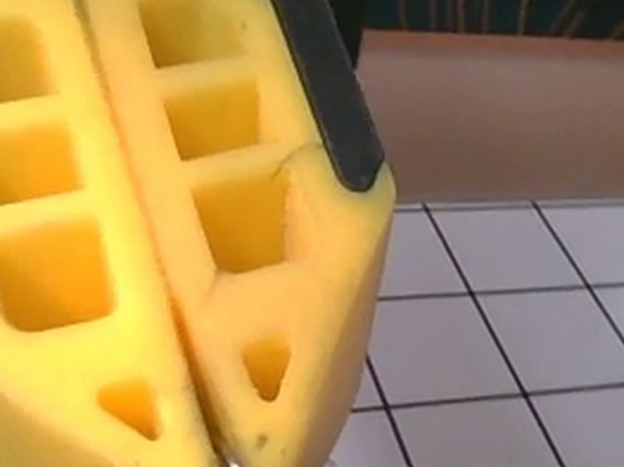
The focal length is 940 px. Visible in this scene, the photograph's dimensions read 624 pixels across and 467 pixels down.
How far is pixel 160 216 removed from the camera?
0.291 feet

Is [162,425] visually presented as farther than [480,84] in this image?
No

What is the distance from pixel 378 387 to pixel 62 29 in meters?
0.531

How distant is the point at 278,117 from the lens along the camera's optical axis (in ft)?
0.321

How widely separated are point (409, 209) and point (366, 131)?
26.59 inches

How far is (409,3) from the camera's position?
74.8 centimetres

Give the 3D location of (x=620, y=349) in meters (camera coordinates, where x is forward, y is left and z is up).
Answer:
(0.679, -0.224, -0.085)

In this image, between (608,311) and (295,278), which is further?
(608,311)

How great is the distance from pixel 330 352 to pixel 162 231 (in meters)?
0.019

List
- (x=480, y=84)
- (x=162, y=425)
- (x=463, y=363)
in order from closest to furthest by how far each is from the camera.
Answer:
(x=162, y=425), (x=463, y=363), (x=480, y=84)

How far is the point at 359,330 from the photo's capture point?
0.094m

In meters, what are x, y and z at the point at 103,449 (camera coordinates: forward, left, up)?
(0.078, 0.018, -0.018)

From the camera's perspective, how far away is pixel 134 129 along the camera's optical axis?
9.2cm

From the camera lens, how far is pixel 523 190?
89.0 cm

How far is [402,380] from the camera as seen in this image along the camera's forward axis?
616 millimetres

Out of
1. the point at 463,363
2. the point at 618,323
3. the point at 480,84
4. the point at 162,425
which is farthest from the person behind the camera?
the point at 480,84

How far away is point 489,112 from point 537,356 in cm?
25.6

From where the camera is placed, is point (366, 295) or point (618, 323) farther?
point (618, 323)

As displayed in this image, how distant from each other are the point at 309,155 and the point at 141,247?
0.066 feet

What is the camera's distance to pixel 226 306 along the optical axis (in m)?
0.086

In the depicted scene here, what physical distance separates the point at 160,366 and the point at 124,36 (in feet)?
0.116

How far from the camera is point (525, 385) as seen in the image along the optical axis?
63.4 cm

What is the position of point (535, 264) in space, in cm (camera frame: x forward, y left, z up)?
(74.1, -17.5, -2.5)
